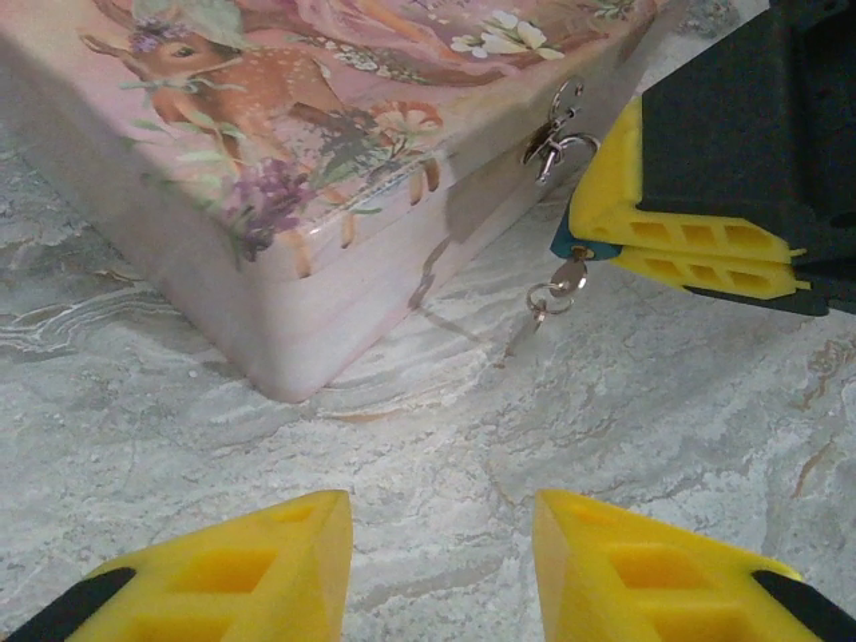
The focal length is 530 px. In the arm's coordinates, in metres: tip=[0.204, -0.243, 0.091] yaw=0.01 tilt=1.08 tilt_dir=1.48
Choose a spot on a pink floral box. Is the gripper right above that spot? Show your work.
Pink floral box: pixel (253, 161)
Going straight down, the gripper lands at: (393, 588)
Offset right in the image ≈ -0.046 m
Offset up in the image ≈ 0.073 m
Image right, in the arm's axes = (cos(yaw), sin(yaw)) = (cos(0.01), sin(0.01)) = (1.000, 0.010)
Image up, in the arm's axes = (-sin(yaw), cos(yaw)) = (-0.010, 1.000)
Move = offset right × image right + offset up × image up = -0.046 × (1.000, 0.010) + 0.073 × (-0.010, 1.000) = (-0.047, 0.073) m
Target = tip + move = (0.204, -0.243) + (-0.047, 0.073) = (0.157, -0.170) m
Length of the move = √((-0.047)² + 0.073²) = 0.087 m
Lined up (within 0.02 m)? 0.087 ≥ 0.02, so no
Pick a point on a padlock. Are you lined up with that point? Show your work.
Padlock: pixel (563, 245)
Going straight down, the gripper lands at: (393, 588)
Offset right in the image ≈ 0.044 m
Offset up in the image ≈ 0.093 m
Image right, in the arm's axes = (cos(yaw), sin(yaw)) = (cos(0.01), sin(0.01)) = (1.000, 0.010)
Image up, in the arm's axes = (-sin(yaw), cos(yaw)) = (-0.010, 1.000)
Move = offset right × image right + offset up × image up = 0.044 × (1.000, 0.010) + 0.093 × (-0.010, 1.000) = (0.043, 0.093) m
Target = tip + move = (0.204, -0.243) + (0.043, 0.093) = (0.247, -0.150) m
Length of the move = √(0.043² + 0.093²) = 0.102 m
Lined up (within 0.02 m)? 0.102 ≥ 0.02, so no
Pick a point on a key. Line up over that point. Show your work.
Key: pixel (567, 278)
Going straight down, the gripper lands at: (393, 588)
Offset right in the image ≈ 0.047 m
Offset up in the image ≈ 0.086 m
Image right, in the arm's axes = (cos(yaw), sin(yaw)) = (cos(0.01), sin(0.01)) = (1.000, 0.010)
Image up, in the arm's axes = (-sin(yaw), cos(yaw)) = (-0.010, 1.000)
Move = offset right × image right + offset up × image up = 0.047 × (1.000, 0.010) + 0.086 × (-0.010, 1.000) = (0.046, 0.086) m
Target = tip + move = (0.204, -0.243) + (0.046, 0.086) = (0.250, -0.157) m
Length of the move = √(0.046² + 0.086²) = 0.098 m
Lined up to begin with (within 0.02 m)? 0.098 ≥ 0.02, so no
